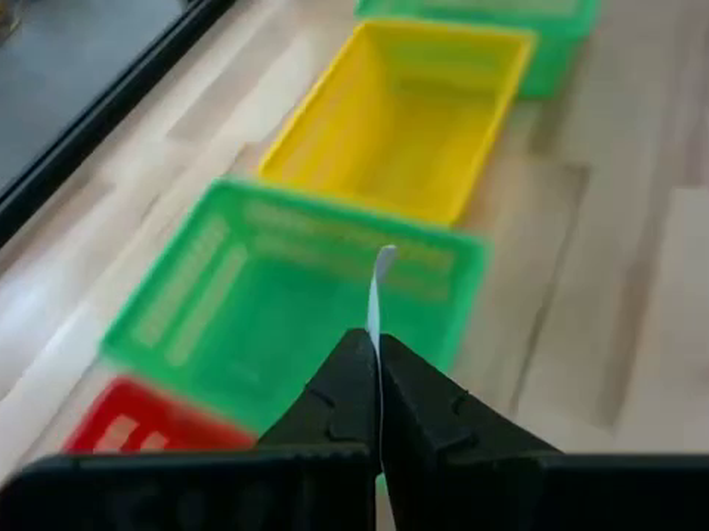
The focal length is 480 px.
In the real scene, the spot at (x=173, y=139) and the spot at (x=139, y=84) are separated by 78 mm, point to point.
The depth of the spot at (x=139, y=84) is 406 mm.
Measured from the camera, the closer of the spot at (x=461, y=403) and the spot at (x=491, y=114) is the spot at (x=461, y=403).
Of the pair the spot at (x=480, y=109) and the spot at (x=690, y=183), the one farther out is the spot at (x=480, y=109).
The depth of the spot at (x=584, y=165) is 300 mm.
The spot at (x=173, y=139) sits 374 mm from the camera.
